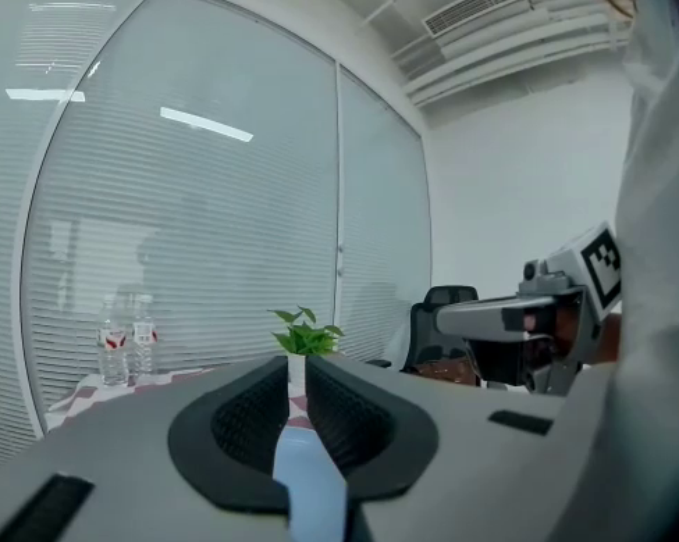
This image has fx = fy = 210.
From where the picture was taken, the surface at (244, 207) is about 24.3 in away.
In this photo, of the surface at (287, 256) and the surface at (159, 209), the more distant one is the surface at (287, 256).
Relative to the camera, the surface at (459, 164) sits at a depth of 68.6 in.
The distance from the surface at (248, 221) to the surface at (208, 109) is 16.6 in.
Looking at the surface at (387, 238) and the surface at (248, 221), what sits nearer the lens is the surface at (248, 221).
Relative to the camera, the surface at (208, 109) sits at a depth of 19.2 in.
